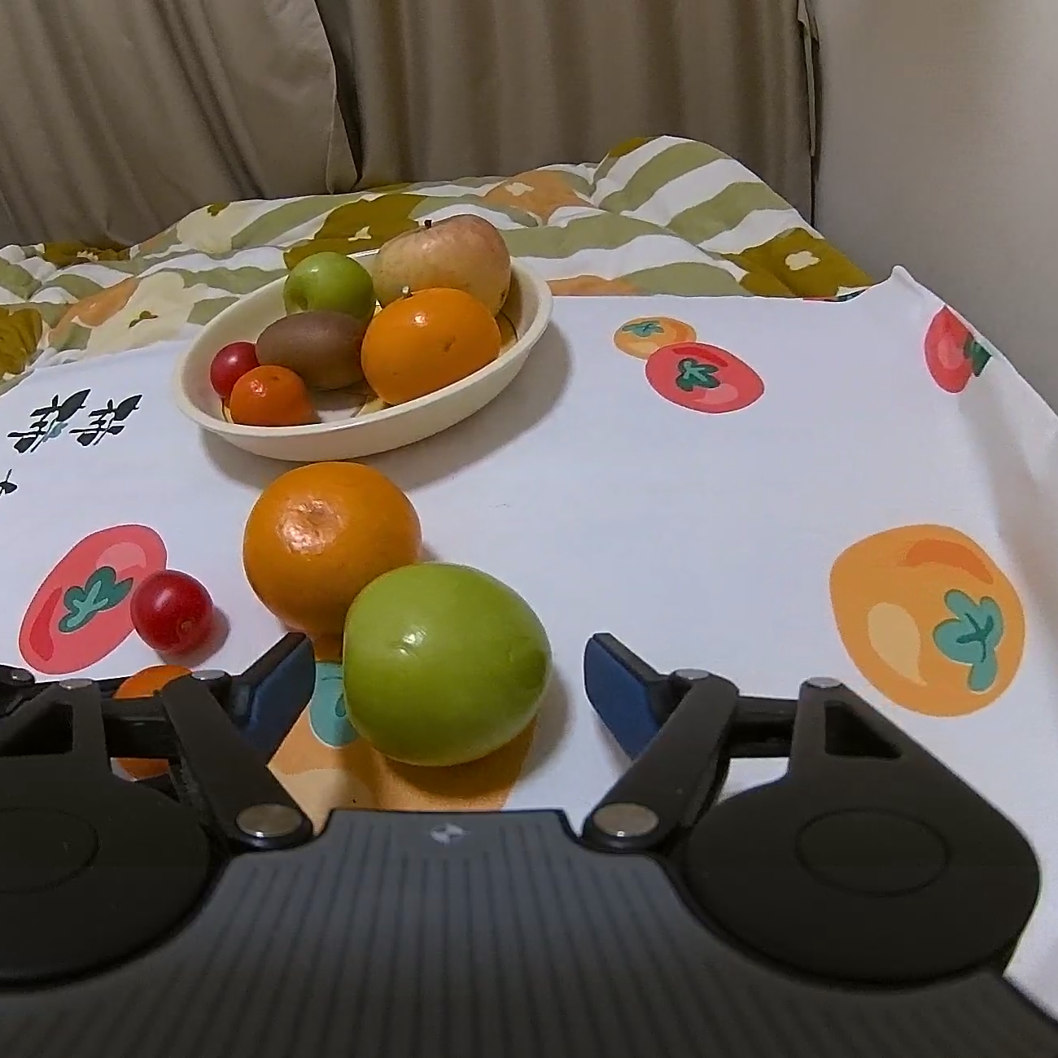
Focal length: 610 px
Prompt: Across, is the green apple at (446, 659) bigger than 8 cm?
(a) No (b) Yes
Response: (a)

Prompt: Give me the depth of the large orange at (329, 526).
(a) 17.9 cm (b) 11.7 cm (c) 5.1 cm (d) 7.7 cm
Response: (a)

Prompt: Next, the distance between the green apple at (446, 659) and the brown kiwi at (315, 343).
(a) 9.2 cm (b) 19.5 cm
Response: (b)

